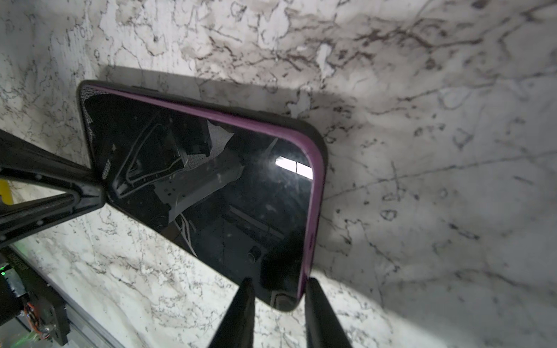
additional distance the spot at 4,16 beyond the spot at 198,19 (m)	0.075
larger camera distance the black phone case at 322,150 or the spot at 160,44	spot at 160,44
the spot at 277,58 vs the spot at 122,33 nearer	spot at 277,58
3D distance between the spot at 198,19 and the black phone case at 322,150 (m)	0.076
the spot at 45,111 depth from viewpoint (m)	0.183
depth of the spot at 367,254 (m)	0.095
